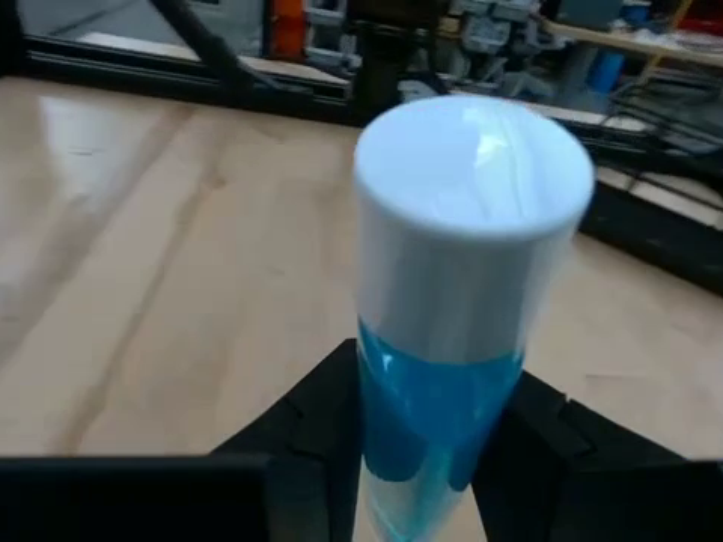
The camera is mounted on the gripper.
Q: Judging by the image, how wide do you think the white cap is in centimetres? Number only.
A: 2.2
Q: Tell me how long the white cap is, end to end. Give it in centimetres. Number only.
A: 3.3
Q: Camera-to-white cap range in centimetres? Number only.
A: 5.1
